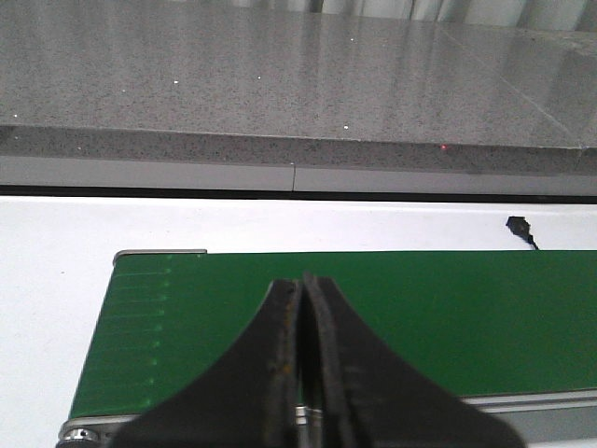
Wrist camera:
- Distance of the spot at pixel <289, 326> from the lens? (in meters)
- 0.090 meters
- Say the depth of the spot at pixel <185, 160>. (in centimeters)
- 56.6 centimeters
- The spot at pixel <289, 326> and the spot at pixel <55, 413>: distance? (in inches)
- 13.9 inches
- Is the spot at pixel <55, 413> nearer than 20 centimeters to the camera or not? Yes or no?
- no
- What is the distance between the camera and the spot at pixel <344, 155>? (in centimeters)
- 58.1 centimeters
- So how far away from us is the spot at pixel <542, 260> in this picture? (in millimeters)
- 450 millimeters
